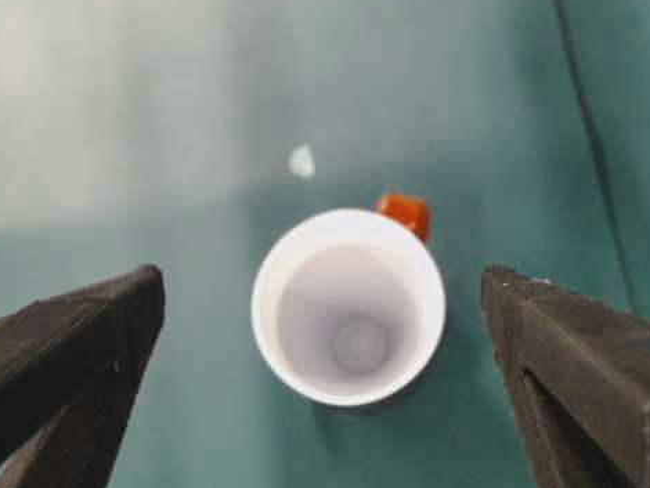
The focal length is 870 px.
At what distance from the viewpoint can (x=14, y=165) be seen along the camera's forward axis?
484 mm

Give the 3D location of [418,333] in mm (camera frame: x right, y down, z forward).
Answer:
(40, 39, 373)

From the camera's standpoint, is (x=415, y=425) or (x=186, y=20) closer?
(x=415, y=425)

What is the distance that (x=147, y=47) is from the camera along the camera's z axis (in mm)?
498

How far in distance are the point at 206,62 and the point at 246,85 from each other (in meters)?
0.028

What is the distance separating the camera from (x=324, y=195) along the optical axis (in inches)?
18.10

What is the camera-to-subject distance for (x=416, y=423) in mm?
417

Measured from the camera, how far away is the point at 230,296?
448 millimetres

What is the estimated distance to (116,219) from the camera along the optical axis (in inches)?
18.42

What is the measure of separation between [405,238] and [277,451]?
134 mm

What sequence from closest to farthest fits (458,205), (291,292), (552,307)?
(552,307) < (291,292) < (458,205)

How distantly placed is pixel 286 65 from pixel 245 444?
208mm

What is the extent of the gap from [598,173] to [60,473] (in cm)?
39.7

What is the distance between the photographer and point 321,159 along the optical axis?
466mm

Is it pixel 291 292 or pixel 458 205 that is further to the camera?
pixel 458 205

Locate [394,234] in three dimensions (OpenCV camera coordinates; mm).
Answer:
(29, -4, 360)

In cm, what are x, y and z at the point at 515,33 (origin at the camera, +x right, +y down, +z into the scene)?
(10.4, -11.6, 47.8)

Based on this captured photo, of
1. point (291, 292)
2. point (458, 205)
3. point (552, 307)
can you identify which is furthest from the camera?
point (458, 205)

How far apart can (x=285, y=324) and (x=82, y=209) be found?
157mm

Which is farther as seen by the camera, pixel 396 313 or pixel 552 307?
pixel 396 313

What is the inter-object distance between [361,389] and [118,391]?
0.831 ft

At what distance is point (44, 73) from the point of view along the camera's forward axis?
0.500 meters

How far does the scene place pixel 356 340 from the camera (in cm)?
42.1
